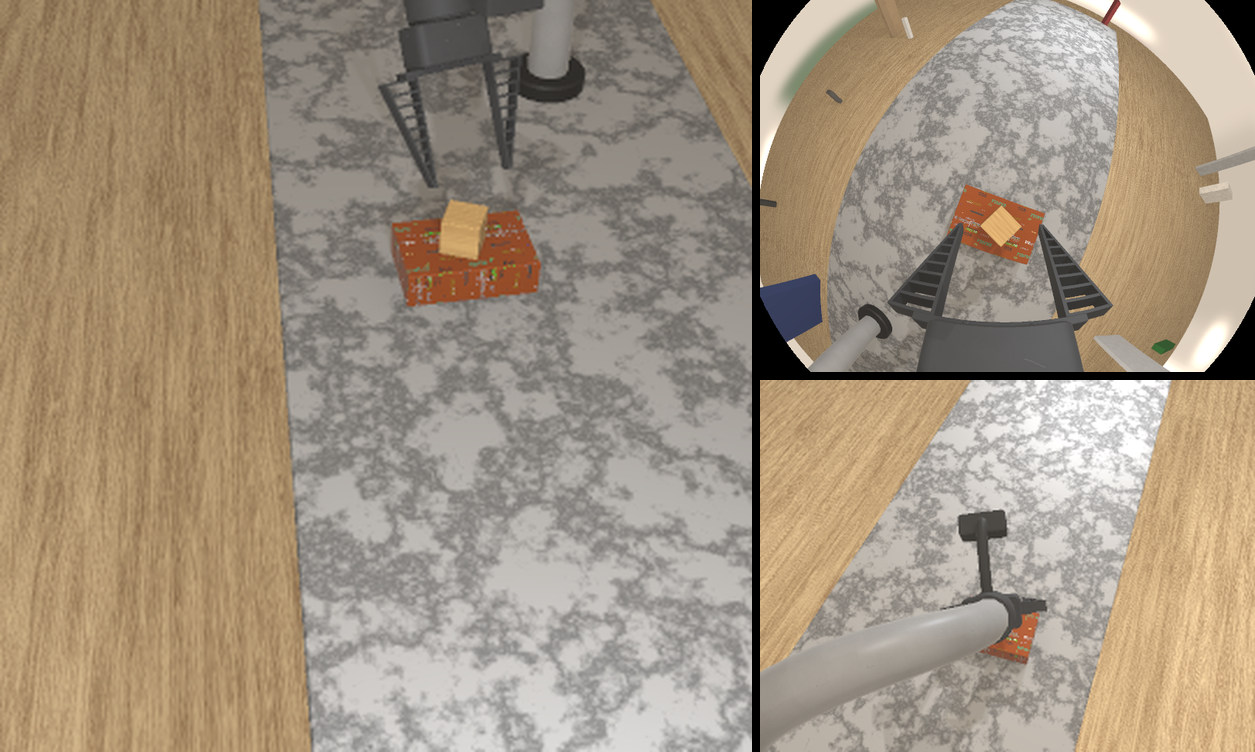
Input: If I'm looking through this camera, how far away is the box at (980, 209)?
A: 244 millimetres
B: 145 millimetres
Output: A: 244 millimetres
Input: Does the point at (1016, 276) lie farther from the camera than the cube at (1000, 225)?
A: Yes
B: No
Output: A: Yes
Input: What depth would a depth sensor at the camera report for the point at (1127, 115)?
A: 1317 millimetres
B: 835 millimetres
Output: A: 1317 millimetres
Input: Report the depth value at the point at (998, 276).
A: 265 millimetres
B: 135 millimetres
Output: A: 265 millimetres
